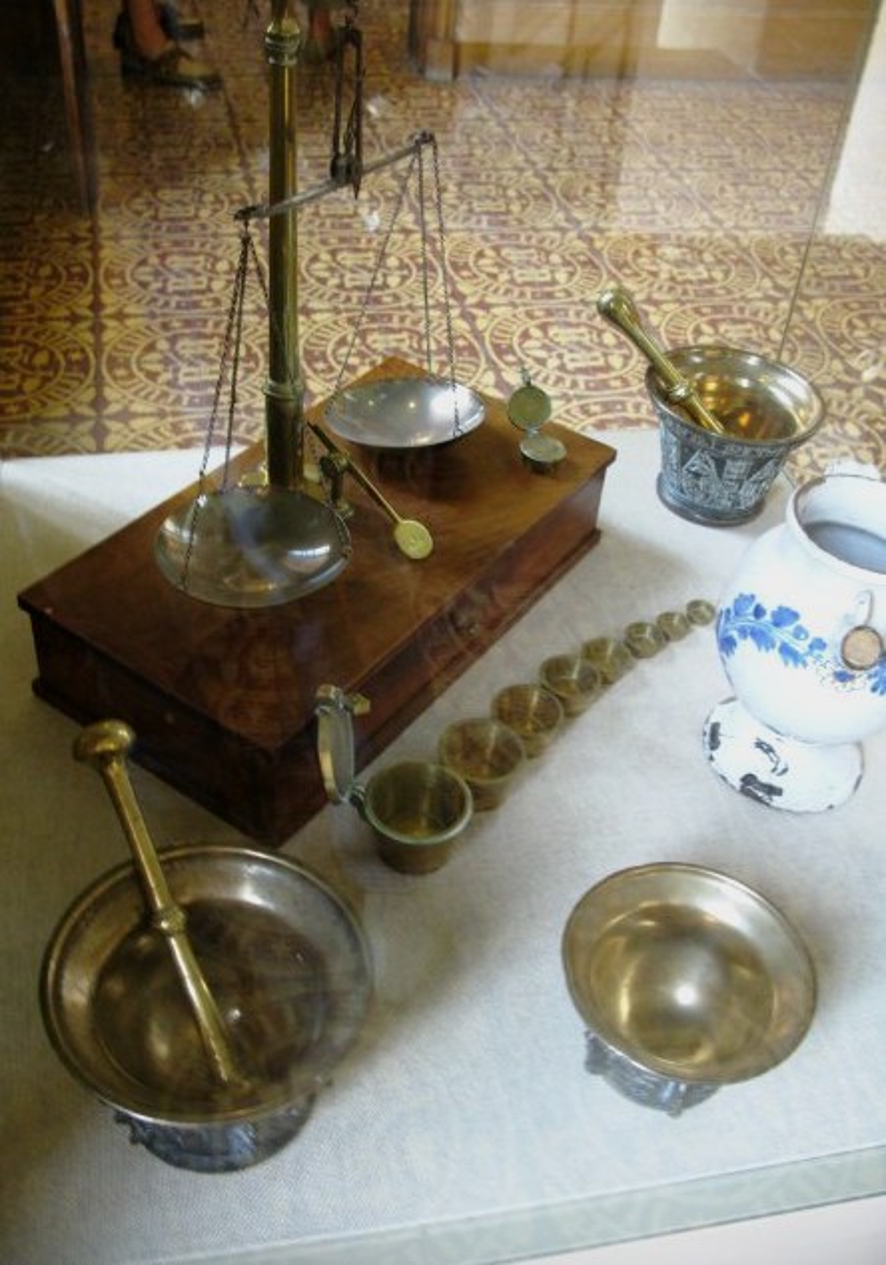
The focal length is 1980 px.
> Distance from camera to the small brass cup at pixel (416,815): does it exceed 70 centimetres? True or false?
True
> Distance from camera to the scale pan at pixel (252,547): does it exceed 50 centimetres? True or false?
True
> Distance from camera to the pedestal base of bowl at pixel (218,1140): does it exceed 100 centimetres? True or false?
False
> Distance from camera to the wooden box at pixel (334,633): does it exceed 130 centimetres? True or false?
False
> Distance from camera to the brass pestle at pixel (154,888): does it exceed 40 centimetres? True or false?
True
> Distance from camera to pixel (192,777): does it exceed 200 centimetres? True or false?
False
